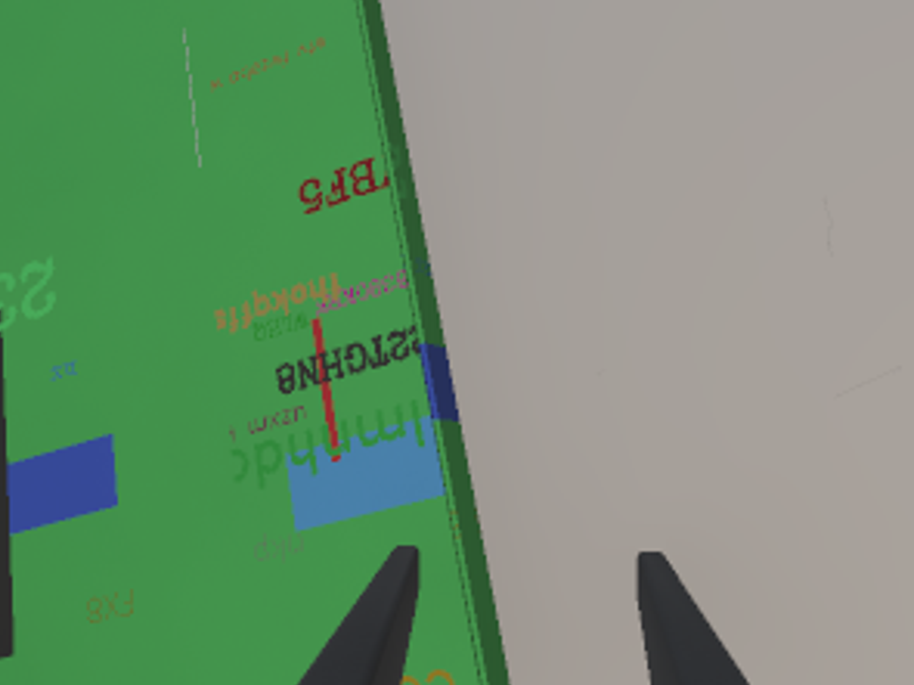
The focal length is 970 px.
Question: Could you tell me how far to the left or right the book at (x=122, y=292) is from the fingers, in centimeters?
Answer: left: 8.6 cm

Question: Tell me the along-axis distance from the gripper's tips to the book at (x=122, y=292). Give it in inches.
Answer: 1.7 in

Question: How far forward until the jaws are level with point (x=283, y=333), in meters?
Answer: 0.028 m

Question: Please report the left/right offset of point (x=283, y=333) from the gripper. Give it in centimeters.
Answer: left: 4.8 cm

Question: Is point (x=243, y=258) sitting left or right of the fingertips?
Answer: left

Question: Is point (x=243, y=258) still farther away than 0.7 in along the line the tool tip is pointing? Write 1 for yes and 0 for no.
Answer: 1

